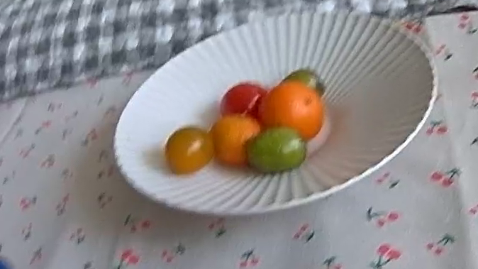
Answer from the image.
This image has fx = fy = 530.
Operator: Would the white ribbed bowl at (376, 72) have to move leftward in the picture to reach its centre?
Robot: yes
Operator: In a per-half count of items, which half's total, left or right, does the white ribbed bowl at (376, 72) not add to?
Robot: left
